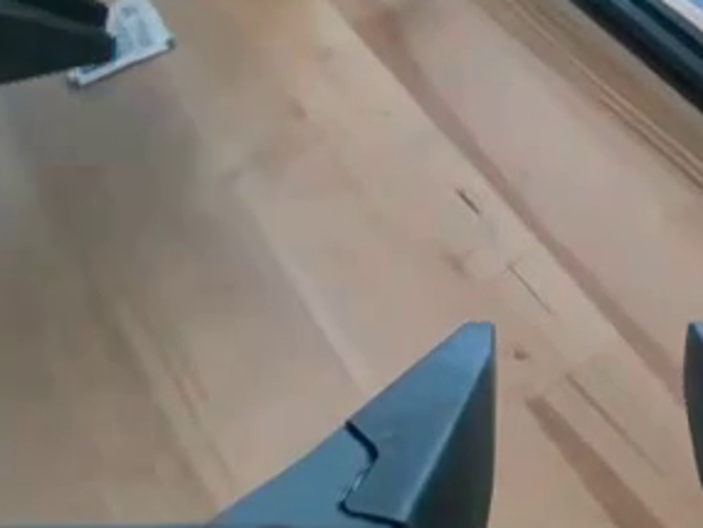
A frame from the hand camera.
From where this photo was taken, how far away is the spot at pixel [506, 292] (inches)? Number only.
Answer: 12.0
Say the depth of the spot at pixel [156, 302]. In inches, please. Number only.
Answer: 13.4
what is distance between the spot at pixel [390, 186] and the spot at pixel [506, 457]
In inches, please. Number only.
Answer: 5.0
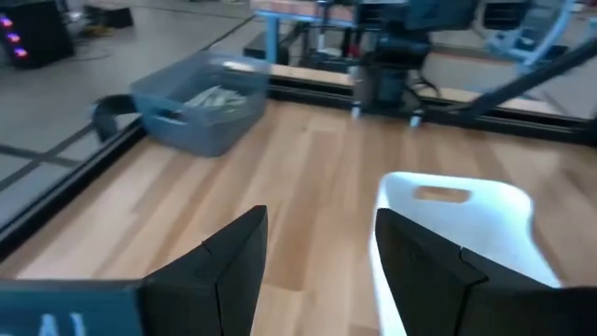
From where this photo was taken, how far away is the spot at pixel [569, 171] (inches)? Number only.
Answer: 17.9
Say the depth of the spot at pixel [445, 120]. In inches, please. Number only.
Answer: 21.4
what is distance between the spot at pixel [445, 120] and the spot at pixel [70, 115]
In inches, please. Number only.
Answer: 99.1
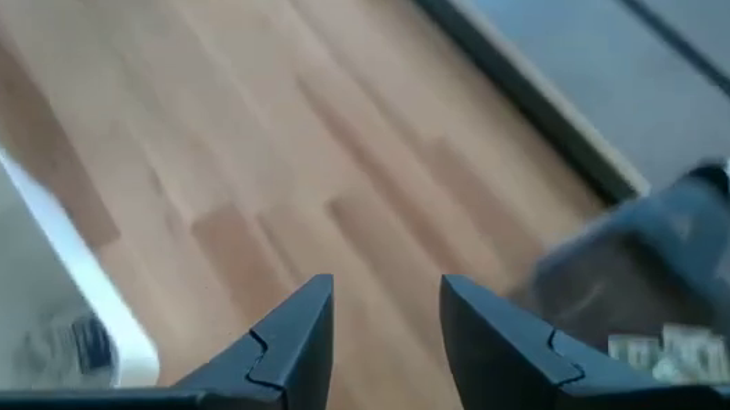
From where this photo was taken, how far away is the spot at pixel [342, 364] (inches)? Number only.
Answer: 11.9
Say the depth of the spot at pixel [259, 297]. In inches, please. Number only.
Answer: 12.4
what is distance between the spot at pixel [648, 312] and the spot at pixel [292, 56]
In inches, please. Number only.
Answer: 13.4
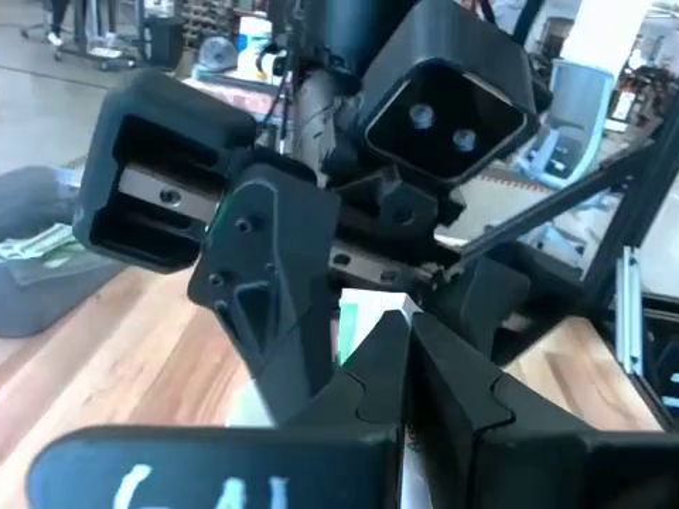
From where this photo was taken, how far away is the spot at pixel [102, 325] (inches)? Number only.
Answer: 17.5
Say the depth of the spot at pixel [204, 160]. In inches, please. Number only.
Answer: 6.1
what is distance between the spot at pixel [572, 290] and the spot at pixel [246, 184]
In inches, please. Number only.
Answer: 5.4
